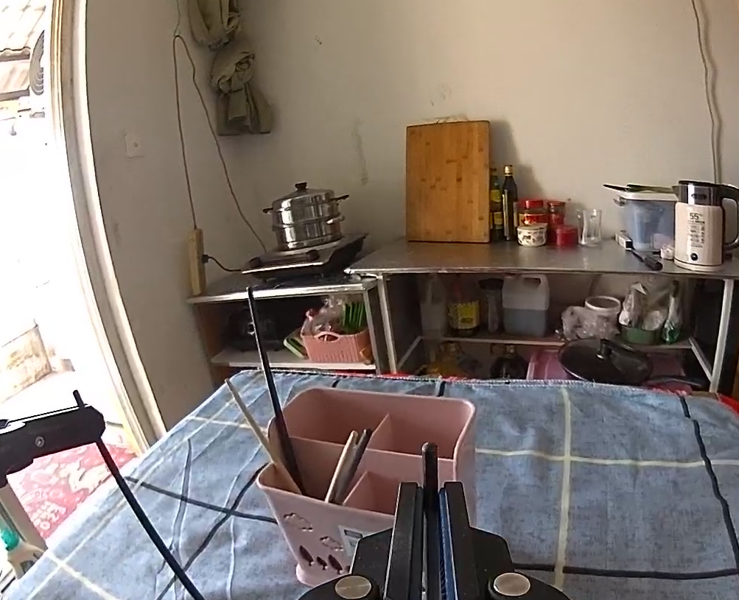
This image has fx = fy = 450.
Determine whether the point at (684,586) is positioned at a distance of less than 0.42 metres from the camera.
yes

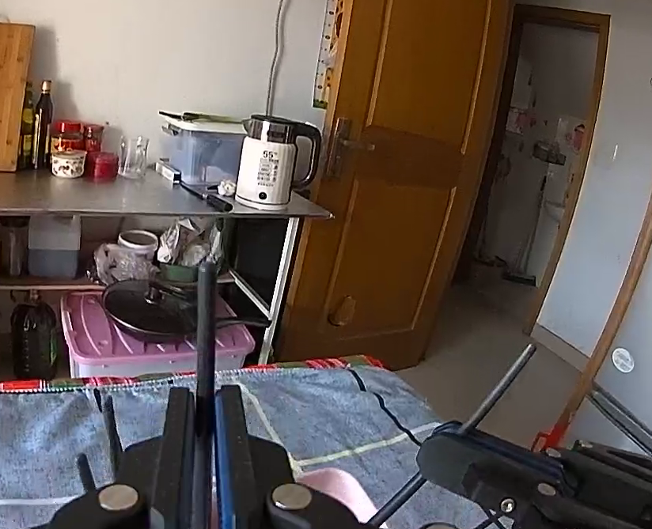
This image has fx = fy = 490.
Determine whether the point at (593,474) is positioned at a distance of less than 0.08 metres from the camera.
no

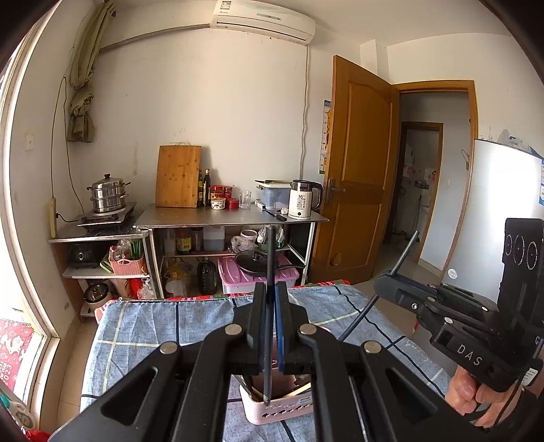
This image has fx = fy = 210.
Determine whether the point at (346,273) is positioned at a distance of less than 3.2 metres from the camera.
yes

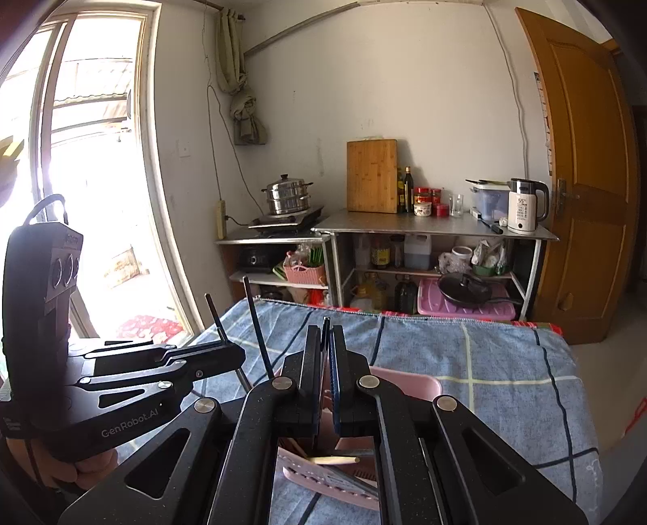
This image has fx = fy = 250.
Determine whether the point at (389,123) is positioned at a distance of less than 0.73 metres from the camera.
no

